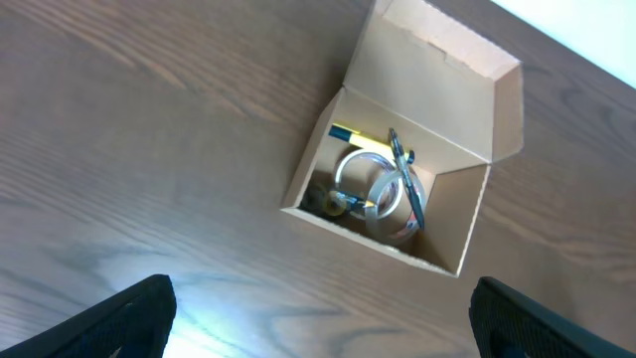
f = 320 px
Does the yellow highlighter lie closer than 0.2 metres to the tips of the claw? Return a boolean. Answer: False
